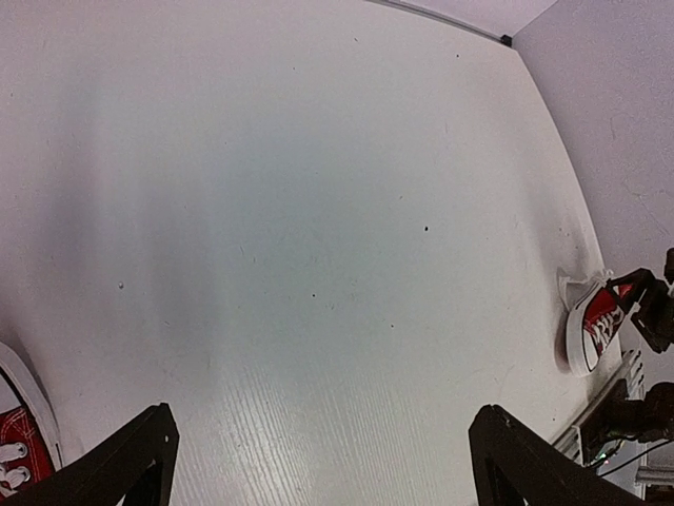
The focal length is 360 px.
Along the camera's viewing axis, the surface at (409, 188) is 38.0 cm out.
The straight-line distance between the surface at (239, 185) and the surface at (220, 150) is 3.7 cm.
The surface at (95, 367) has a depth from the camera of 21.4 cm.
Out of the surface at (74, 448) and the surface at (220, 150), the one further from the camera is the surface at (220, 150).
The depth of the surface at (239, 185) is 30.0 cm.
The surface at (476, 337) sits 36.7 cm from the camera.
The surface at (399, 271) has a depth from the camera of 34.5 cm.
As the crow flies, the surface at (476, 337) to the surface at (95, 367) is 36.8 cm.
